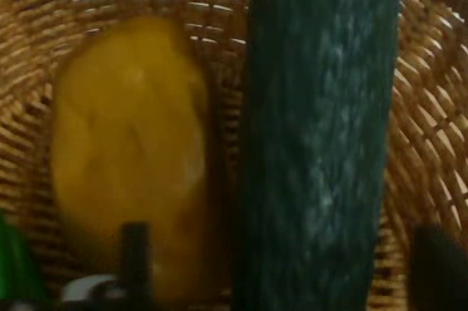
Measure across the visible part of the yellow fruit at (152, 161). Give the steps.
Physical span: about 4.9 cm
Edges: (51, 174), (214, 154)
Span in the image = sqrt((214 - 51)^2 + (174 - 154)^2) = 164 px
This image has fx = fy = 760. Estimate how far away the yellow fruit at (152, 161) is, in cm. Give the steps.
Depth = focal length * physical span / span in the image = 760 * 4.9 / 164 = 22.7 cm
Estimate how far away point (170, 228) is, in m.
0.211
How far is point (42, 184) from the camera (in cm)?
27.5
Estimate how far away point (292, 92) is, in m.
0.181
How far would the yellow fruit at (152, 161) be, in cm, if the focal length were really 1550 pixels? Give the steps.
Depth = focal length * physical span / span in the image = 1550 * 4.9 / 164 = 46.3 cm
